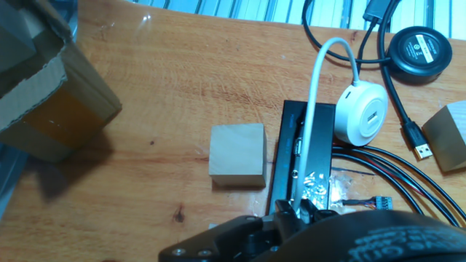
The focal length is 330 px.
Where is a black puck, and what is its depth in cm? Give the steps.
Location: (419, 52)
Edge pixels: (412, 83), (426, 27)
Size in the image = sqrt((426 - 412)^2 + (83 - 27)^2) = 58 px
Actual size: about 6.0 cm
Depth = focal length * actual size / size in the image = 330 * 6.0 / 58 = 34.1 cm
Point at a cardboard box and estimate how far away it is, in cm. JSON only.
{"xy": [60, 105], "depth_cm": 30.6}
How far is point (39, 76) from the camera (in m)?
0.26
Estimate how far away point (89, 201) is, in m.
0.35
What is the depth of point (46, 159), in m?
0.35
